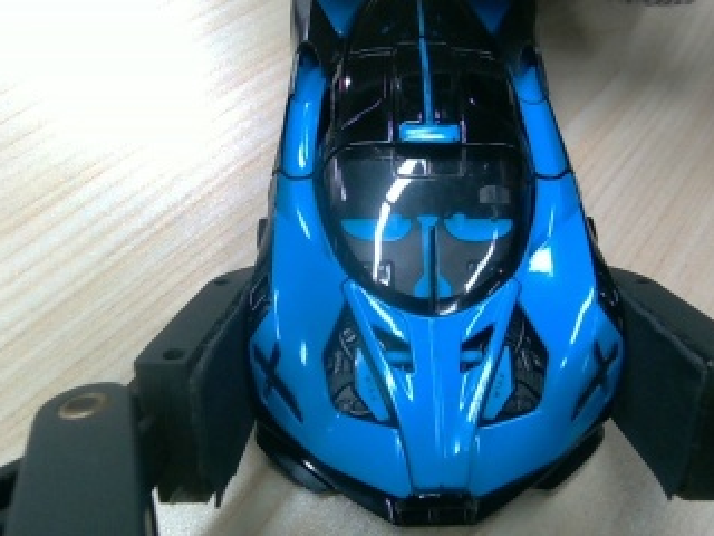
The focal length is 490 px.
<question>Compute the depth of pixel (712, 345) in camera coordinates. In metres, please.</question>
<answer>0.061 metres</answer>
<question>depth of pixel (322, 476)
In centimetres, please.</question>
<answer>7.7 centimetres</answer>
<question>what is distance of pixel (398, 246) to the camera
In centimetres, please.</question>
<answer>8.3 centimetres</answer>
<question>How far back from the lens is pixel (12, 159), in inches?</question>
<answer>5.5 inches</answer>
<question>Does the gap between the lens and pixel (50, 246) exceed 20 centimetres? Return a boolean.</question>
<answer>false</answer>
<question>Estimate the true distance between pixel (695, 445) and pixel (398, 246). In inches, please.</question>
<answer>2.0 inches</answer>
